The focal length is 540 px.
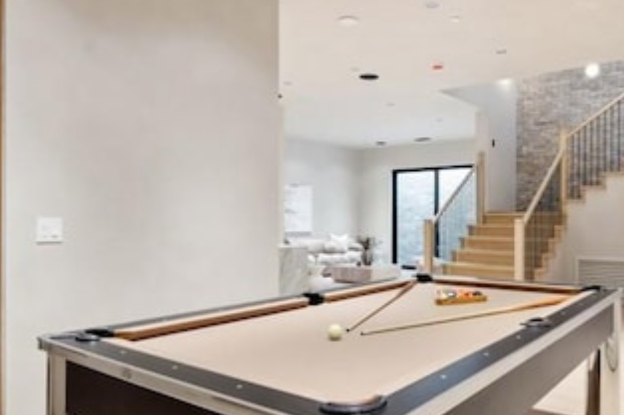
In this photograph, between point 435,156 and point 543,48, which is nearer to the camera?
point 543,48

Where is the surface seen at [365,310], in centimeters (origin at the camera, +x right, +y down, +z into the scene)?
(26, 48, 248)

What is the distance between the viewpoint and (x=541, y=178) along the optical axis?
29.3ft

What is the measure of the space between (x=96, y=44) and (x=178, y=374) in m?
2.20

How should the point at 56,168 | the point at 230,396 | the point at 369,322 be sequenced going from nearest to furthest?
the point at 230,396 → the point at 369,322 → the point at 56,168

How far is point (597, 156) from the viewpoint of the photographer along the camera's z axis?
7333 millimetres

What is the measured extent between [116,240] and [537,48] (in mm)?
4003

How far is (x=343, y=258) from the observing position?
1007 centimetres

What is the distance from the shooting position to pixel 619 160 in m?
7.12

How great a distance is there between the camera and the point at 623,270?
6.67m

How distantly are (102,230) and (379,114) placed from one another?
6.30 metres

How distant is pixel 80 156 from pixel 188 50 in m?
0.93

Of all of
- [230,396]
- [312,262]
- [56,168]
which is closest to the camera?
[230,396]

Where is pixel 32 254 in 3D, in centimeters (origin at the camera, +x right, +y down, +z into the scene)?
(-131, 23, 279)

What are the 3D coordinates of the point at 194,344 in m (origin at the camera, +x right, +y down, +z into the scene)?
(-0.37, 0.44, 1.80)

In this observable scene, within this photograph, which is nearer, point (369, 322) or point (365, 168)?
point (369, 322)

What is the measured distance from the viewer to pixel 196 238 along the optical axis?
343 cm

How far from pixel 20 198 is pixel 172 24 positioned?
1.31 m

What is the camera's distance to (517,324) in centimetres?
203

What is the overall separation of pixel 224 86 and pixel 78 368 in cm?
228

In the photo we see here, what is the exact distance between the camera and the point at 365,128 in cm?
1011

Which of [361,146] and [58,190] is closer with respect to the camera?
[58,190]

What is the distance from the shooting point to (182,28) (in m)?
3.39
